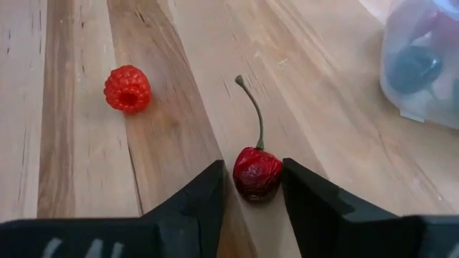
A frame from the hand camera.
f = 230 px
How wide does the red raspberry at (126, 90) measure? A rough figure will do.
2 cm
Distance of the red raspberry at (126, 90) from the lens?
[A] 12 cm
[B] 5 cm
A
